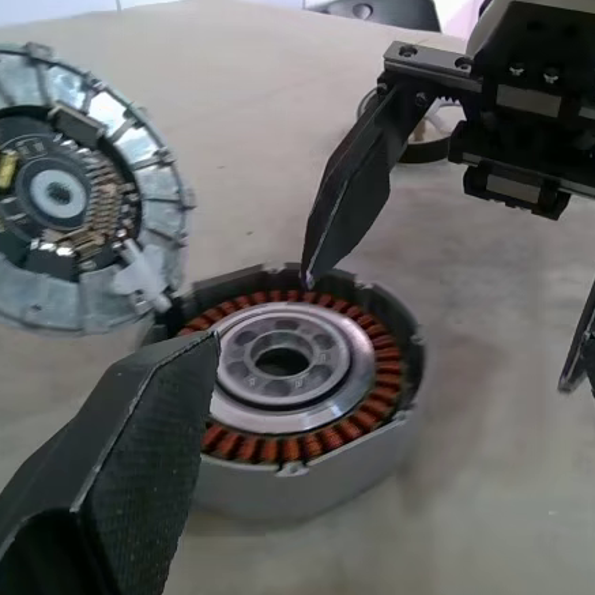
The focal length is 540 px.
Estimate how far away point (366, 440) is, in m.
0.14
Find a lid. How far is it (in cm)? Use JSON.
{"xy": [55, 200], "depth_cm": 14.3}
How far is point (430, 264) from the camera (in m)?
0.25
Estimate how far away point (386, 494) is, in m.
0.16
